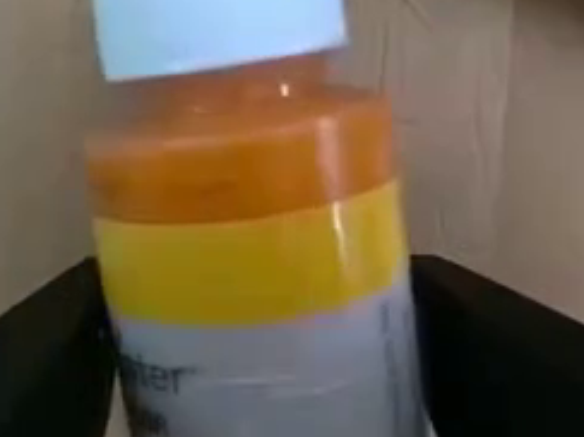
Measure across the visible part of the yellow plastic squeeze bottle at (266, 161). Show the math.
True span ≈ 3.1 cm
Opposite edges: (92, 181), (393, 148)
Span in the image = √((393 − 92)² + (181 − 148)²) = 303 px
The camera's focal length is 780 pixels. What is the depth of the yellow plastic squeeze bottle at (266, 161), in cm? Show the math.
Depth = focal length × true span ÷ span in the image = 780 × 3.1 ÷ 303 = 8.0 cm
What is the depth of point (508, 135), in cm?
9.8
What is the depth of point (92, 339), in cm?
8.8
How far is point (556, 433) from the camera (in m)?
0.071
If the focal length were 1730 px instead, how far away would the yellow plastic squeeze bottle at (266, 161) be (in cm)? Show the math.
Depth = focal length × true span ÷ span in the image = 1730 × 3.1 ÷ 303 = 17.7 cm
